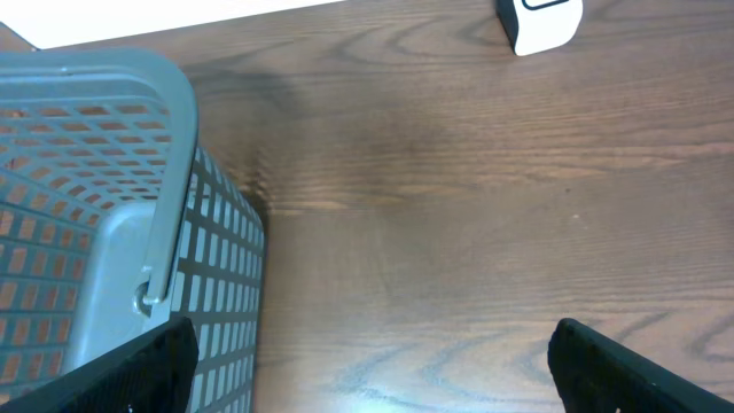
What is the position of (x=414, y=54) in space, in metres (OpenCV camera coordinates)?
(0.068, -0.231, 0.563)

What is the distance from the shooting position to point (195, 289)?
0.273 meters

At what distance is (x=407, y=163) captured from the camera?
1.691 feet

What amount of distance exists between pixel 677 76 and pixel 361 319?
548 mm

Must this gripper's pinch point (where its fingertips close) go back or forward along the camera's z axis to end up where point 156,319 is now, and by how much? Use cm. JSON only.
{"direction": "forward", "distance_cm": 11.0}

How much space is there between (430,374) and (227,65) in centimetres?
53.8

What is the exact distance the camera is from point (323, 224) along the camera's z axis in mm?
501

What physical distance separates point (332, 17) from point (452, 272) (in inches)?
17.27

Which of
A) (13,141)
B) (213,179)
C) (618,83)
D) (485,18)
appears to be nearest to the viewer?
(213,179)

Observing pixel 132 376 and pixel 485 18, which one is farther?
pixel 485 18

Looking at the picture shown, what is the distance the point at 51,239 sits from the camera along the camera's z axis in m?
0.425

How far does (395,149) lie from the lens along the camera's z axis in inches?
20.58

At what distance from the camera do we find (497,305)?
1.490ft

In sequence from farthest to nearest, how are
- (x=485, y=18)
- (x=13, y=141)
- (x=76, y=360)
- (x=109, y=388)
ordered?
(x=485, y=18) → (x=76, y=360) → (x=13, y=141) → (x=109, y=388)

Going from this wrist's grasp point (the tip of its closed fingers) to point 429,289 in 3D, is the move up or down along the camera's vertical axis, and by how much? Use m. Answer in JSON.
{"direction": "down", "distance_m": 0.070}

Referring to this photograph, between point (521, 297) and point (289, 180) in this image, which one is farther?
point (289, 180)

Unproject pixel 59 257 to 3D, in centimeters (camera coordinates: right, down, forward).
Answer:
(-36.7, 6.0, 43.5)

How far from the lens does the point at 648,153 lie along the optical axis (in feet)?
1.603

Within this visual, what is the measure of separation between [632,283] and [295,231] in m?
0.426

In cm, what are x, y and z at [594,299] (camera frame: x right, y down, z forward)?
(27.1, 11.2, 44.6)

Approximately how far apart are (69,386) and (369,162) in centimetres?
47.0

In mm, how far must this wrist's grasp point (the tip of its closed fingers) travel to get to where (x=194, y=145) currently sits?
192

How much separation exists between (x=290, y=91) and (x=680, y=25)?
58.0 cm

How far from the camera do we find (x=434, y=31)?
0.572 m

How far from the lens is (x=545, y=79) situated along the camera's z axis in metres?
0.532

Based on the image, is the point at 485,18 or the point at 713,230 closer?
the point at 713,230

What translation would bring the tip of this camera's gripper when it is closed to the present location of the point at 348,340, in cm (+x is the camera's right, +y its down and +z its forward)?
(-2.6, 13.0, 36.3)
